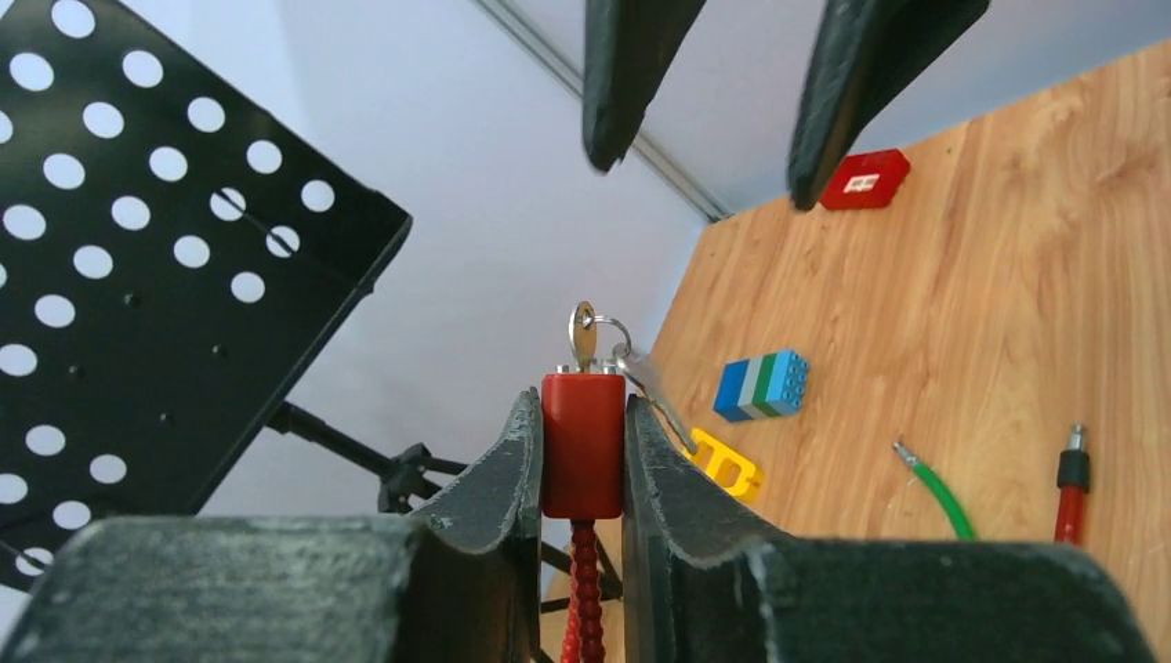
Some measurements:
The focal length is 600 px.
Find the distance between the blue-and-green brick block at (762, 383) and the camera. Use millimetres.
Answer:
650
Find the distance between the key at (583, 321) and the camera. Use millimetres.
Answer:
145
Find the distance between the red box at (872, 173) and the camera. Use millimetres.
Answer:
722
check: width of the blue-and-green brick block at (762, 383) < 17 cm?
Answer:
yes
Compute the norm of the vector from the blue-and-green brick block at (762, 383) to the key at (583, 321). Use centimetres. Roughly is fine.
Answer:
54
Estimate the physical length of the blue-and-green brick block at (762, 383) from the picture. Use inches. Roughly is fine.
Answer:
4
